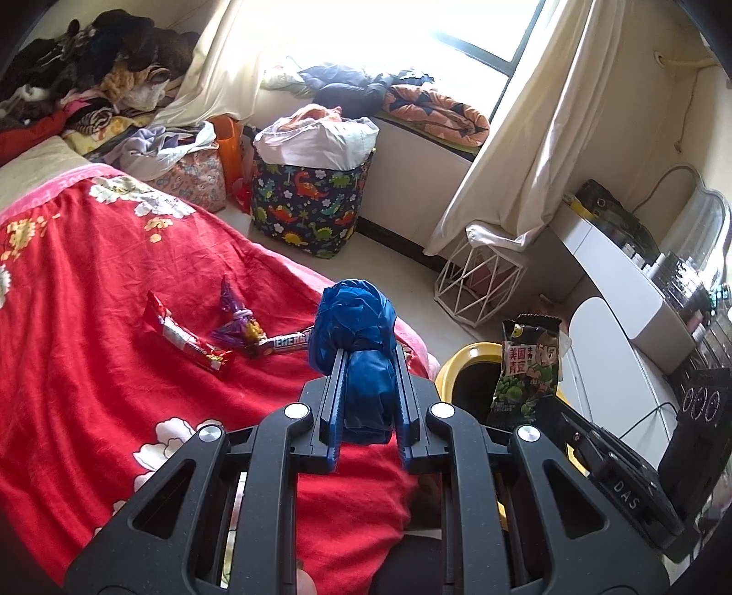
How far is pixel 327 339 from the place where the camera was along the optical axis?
0.111m

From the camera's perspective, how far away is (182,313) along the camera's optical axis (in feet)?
0.811

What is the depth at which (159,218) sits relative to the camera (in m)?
0.322

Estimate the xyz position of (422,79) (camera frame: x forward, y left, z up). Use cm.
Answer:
(115.4, -30.3, 111.5)

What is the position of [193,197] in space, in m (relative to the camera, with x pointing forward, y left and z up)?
(1.088, 0.803, 0.435)

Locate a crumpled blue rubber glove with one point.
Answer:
[355,321]

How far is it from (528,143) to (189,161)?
58.60 inches

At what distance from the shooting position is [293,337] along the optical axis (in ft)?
0.868

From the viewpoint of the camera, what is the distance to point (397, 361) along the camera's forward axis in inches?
4.09

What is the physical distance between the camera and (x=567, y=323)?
1039 millimetres

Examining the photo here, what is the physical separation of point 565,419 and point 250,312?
278 millimetres

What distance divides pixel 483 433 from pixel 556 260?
1.540 meters

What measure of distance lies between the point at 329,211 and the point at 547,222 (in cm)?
99.4

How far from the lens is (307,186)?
1036 mm

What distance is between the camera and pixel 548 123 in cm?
83.6

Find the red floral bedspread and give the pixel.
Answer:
(92, 298)

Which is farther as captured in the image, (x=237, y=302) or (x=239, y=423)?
(x=237, y=302)

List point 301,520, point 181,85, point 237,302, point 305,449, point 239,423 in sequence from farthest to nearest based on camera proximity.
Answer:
point 181,85 → point 237,302 → point 239,423 → point 301,520 → point 305,449

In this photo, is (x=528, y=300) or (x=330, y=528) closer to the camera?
(x=330, y=528)
